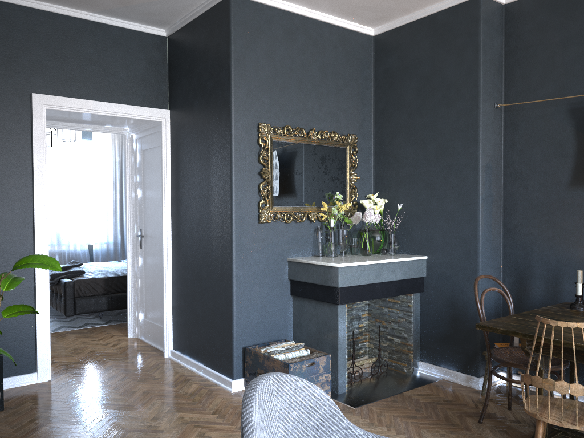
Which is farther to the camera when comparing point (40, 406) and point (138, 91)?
point (138, 91)

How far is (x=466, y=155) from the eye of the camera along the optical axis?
3.88 metres

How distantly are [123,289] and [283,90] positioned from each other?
11.6ft

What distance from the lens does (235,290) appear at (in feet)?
12.5

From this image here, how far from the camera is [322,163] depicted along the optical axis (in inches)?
168

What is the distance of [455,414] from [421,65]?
272 centimetres

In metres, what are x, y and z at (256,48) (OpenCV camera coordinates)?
(-0.27, -1.36, 3.87)

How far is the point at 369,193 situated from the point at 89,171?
6192 millimetres

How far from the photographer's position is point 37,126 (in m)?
3.95

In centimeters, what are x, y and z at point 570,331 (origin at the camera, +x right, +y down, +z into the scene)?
(143, 54, 259)

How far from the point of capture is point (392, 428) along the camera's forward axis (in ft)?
10.3

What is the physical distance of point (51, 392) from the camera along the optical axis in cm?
378

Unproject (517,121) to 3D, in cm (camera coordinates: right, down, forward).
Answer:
(173, -81, 387)

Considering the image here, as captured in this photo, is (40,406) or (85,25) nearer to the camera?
(40,406)

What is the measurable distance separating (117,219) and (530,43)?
7144mm

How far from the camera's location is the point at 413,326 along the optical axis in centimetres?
422

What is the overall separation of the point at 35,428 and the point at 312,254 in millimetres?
2324

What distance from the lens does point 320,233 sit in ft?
13.8

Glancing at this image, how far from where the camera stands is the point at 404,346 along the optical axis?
4277 mm

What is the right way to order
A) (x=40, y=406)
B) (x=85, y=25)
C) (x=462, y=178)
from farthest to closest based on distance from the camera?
(x=85, y=25)
(x=462, y=178)
(x=40, y=406)

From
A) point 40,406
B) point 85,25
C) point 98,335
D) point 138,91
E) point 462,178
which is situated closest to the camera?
point 40,406

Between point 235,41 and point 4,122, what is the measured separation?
186cm

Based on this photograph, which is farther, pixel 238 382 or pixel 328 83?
pixel 328 83
